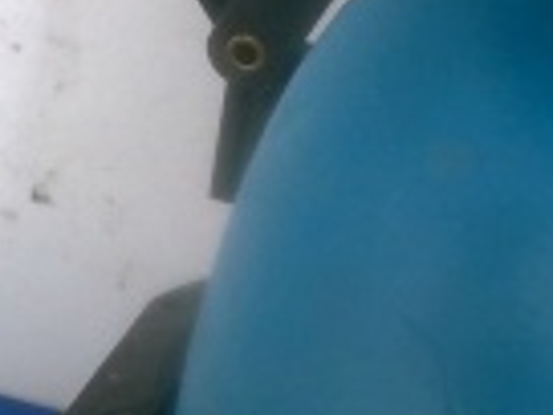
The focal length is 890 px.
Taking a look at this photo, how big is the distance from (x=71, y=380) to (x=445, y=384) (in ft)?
1.00

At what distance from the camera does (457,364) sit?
62 millimetres

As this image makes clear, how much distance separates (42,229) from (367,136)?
285 mm

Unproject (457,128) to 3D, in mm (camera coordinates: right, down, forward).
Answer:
(14, -6, 68)

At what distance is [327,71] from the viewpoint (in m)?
0.08

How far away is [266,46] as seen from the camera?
4.64 inches

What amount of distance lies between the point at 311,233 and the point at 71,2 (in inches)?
10.78

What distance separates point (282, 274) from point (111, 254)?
0.28m

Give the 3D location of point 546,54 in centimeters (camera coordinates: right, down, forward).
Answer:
(2.1, -1.2, 6.9)

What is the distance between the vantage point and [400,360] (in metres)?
0.06

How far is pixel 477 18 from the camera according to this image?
72 millimetres

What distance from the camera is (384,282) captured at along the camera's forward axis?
0.07 meters

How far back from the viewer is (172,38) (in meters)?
0.32

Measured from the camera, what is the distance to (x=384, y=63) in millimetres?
74

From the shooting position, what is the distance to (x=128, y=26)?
0.33 metres

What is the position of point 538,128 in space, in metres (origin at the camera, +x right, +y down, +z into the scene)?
(0.020, -0.006, 0.066)
